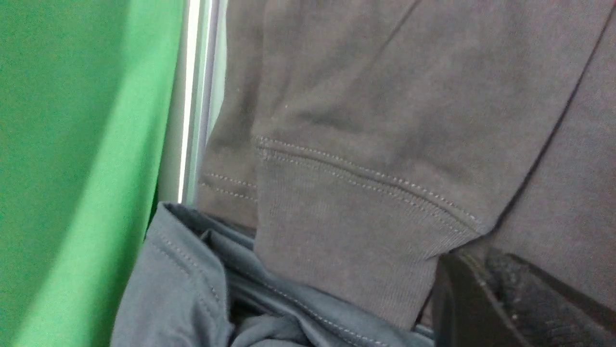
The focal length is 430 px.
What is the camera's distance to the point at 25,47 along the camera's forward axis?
0.17m

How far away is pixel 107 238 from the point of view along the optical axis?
0.693ft

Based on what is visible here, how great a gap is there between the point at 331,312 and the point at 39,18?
0.532 feet

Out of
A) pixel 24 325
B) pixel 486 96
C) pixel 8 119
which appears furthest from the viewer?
pixel 24 325

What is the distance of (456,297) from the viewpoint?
9.3 cm

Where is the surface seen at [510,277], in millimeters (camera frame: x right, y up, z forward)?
(47, -23, 102)

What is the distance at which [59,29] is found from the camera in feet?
0.57

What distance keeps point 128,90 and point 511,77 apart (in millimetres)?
164

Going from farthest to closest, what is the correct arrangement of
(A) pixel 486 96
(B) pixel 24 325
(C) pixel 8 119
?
(B) pixel 24 325 > (C) pixel 8 119 > (A) pixel 486 96

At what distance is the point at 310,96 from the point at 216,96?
0.05 metres

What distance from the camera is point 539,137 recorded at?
0.452 ft

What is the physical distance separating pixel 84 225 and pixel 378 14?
161 mm

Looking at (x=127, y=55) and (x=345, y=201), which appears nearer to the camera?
(x=345, y=201)

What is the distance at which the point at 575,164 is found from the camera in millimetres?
136

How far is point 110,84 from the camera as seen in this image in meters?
0.20

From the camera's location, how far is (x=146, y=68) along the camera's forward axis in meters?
0.21

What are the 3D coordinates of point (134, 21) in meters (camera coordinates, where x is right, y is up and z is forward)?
(-0.080, 0.071, 0.198)

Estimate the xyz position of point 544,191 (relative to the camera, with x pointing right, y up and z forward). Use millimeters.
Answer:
(76, -4, 141)

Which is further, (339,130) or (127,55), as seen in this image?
(127,55)

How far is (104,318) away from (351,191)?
5.53 inches

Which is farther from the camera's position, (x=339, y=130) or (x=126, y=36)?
(x=126, y=36)

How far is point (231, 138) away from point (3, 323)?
128 millimetres

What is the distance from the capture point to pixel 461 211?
0.497 ft
